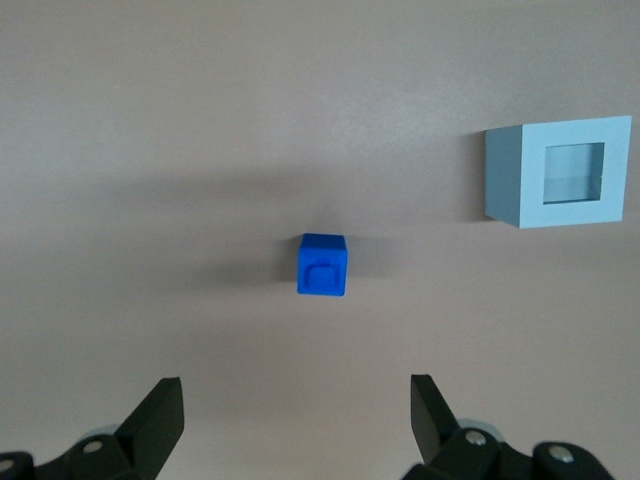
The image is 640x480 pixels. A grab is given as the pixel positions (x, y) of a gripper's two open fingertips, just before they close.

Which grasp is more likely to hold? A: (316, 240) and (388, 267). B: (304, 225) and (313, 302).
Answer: B

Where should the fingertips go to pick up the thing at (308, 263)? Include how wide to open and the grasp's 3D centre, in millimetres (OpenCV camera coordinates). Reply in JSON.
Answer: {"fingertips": [[289, 264], [355, 265]], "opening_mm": 66, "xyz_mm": [-2, 24, 386]}

